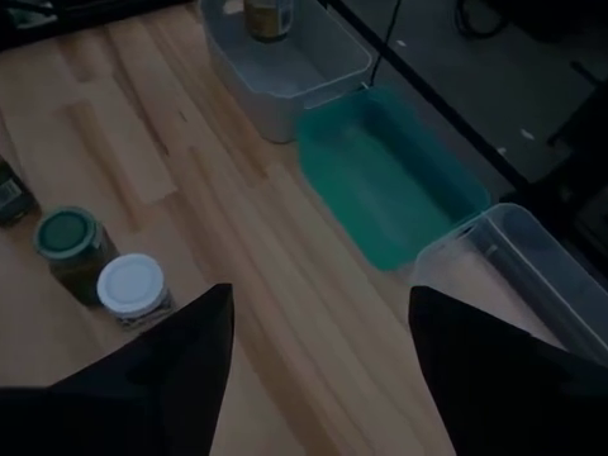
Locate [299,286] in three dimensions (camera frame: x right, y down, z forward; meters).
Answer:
(-0.005, 0.059, 0.412)

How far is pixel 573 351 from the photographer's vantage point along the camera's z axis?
41.3cm

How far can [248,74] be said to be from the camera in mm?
552

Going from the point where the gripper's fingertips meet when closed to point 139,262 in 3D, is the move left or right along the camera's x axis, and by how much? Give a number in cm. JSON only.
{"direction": "left", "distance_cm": 12.3}

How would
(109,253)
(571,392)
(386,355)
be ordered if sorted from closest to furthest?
(571,392) → (109,253) → (386,355)

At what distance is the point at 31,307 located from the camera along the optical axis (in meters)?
0.366

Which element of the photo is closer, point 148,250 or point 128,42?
point 148,250

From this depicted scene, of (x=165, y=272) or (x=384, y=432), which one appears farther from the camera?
(x=165, y=272)

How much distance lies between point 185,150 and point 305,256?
191 mm

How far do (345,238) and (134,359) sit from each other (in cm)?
38.8

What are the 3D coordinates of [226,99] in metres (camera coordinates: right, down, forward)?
(-0.100, -0.165, 0.526)

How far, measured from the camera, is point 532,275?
41.8 cm

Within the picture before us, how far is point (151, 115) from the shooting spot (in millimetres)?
497

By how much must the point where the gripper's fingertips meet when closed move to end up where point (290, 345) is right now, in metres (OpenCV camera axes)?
(-0.019, 0.089, 0.272)

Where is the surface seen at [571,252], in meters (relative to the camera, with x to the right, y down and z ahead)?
(0.980, 0.091, 1.539)

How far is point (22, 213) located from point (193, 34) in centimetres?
34.1

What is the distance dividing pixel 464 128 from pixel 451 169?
4.852ft

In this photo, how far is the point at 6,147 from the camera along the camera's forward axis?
0.449 meters

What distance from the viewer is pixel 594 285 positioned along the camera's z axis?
1.200ft

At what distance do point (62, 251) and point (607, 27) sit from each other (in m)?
2.929

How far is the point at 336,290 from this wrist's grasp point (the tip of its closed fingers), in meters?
0.309

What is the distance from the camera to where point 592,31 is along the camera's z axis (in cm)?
225.9

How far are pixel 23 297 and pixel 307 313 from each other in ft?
0.870

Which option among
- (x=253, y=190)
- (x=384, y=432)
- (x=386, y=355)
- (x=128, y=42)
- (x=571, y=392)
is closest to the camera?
(x=571, y=392)

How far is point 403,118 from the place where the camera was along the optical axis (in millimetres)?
469

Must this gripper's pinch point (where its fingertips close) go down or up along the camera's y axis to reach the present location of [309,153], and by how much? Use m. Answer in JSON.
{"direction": "up", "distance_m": 0.103}
